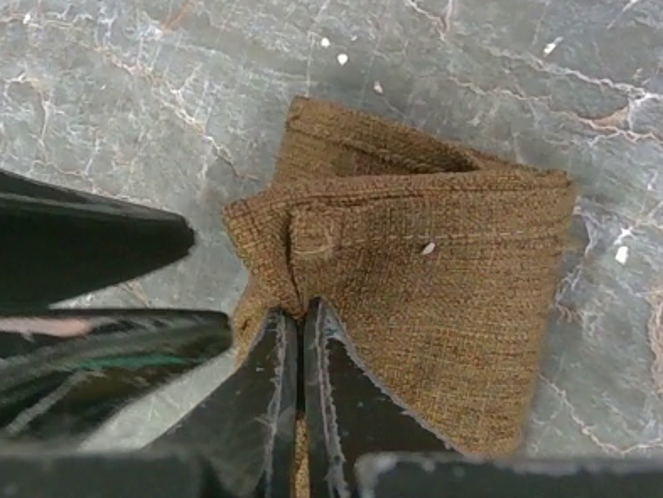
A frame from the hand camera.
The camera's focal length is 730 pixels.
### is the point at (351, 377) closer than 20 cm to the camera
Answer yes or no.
yes

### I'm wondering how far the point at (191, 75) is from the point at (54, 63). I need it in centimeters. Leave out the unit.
5.6

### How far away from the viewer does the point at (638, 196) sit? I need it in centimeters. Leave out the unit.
17.5

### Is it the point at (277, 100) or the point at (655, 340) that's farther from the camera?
point at (277, 100)

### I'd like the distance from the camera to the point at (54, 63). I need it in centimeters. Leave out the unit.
24.5

